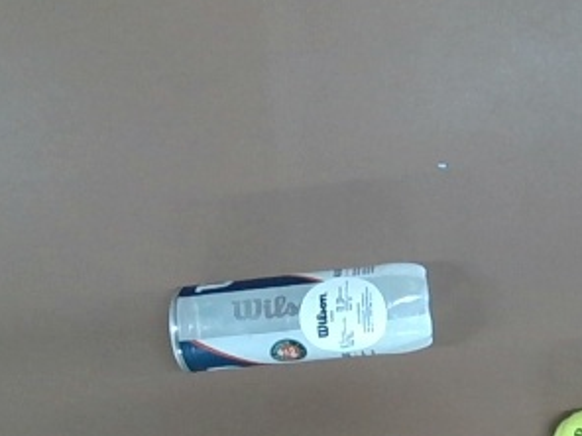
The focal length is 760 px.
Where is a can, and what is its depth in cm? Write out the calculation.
Pixel: (303, 321)
Edge pixels: (167, 331), (430, 305)
Span in the image = sqrt((430 - 167)**2 + (331 - 305)**2) = 264 px
True span ~ 21.4 cm
Depth = focal length * true span / span in the image = 760 * 21.4 / 264 = 61.6 cm
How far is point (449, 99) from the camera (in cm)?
64.7
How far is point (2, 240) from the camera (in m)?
0.691
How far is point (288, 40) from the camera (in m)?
0.648
